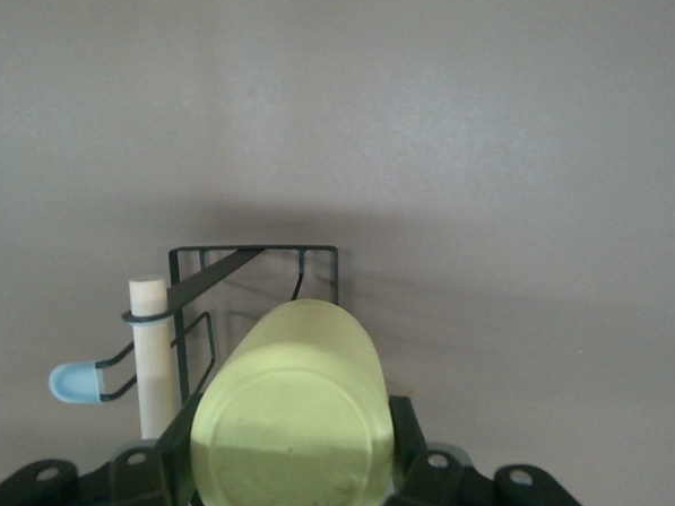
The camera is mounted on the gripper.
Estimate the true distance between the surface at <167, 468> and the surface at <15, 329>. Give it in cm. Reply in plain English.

Straight-line distance, the surface at <167, 468> to the surface at <15, 329>: 34.0 cm.

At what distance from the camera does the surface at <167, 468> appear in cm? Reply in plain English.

The surface at <167, 468> is at a depth of 11.8 cm.

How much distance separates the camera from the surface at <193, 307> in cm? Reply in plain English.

The camera is separated from the surface at <193, 307> by 35.2 cm.

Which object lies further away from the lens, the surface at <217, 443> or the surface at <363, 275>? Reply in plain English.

Of the surface at <217, 443> and the surface at <363, 275>, the more distant from the viewpoint is the surface at <363, 275>.

